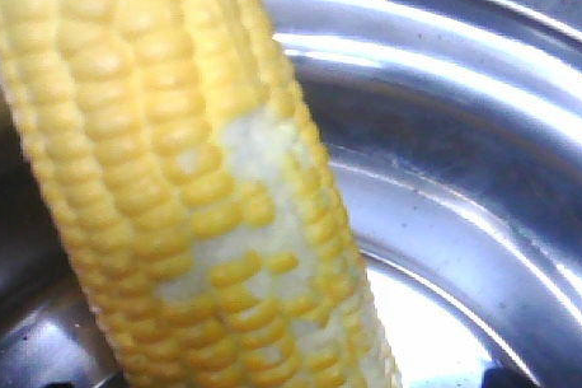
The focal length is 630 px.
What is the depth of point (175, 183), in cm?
8.4
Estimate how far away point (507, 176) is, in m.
0.142
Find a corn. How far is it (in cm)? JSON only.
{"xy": [174, 152], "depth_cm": 8.4}
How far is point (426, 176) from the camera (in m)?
0.147
